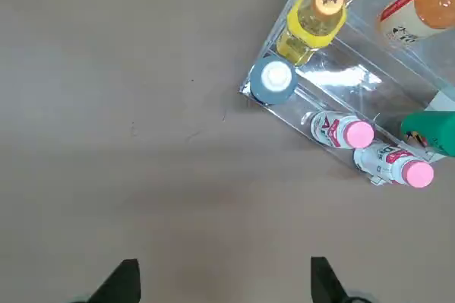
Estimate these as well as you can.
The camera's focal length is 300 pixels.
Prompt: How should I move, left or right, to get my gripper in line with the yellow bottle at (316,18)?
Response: Right

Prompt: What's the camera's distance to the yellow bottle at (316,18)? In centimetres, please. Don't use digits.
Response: Thirty-one centimetres

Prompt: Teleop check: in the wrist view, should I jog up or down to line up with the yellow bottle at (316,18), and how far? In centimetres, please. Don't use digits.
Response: Eighteen centimetres up

